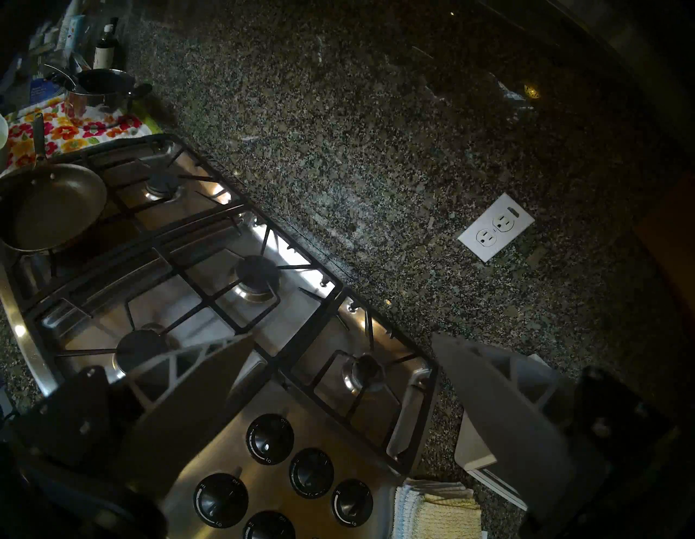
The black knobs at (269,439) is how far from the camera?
around 33.9 cm

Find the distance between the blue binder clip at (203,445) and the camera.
I can't spot any blue binder clip.

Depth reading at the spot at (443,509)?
around 30.2 cm

